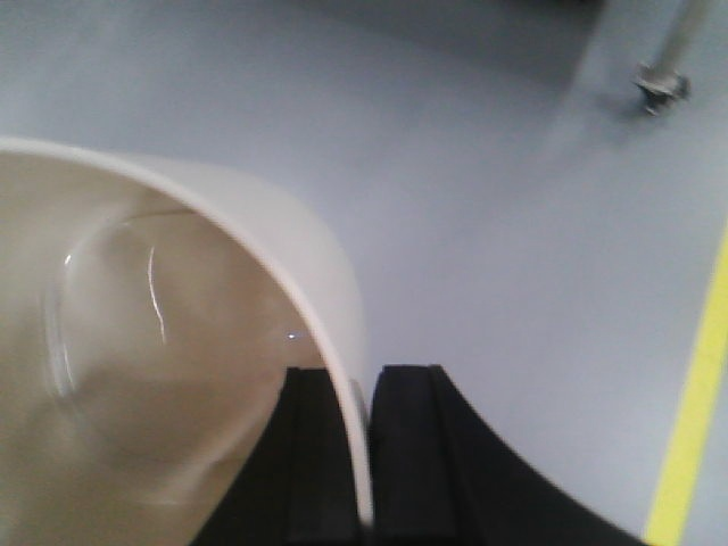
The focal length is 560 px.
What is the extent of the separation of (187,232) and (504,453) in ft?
0.508

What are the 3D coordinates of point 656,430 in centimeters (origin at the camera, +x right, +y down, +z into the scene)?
(51.0, 30.7, 98.7)

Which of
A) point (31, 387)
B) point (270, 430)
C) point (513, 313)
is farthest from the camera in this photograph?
point (513, 313)

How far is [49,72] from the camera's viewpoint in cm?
154.5

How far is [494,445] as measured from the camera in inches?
3.71

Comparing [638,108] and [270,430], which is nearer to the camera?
[270,430]

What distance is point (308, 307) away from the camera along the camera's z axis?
13.4cm

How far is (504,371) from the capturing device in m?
1.052

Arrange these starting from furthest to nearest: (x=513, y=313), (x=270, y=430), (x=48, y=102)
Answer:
(x=48, y=102) → (x=513, y=313) → (x=270, y=430)

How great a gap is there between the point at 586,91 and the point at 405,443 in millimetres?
1417

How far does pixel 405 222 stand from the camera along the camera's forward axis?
1.215 metres

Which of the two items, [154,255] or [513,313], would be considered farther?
[513,313]

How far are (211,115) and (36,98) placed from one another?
49.4 cm

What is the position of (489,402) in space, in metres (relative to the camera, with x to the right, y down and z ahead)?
(0.230, 0.270, 1.029)

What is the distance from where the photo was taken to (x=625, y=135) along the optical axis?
1.279 meters

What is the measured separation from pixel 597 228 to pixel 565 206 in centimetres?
7.8

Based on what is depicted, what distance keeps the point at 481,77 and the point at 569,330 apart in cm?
67.1

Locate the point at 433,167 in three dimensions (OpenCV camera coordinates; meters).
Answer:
(0.161, -0.197, 1.280)

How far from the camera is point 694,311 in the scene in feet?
3.534

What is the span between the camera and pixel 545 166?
49.41 inches

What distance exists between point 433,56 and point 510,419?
0.915m

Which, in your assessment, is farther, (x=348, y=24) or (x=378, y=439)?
(x=348, y=24)

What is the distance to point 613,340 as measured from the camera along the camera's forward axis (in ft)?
3.487
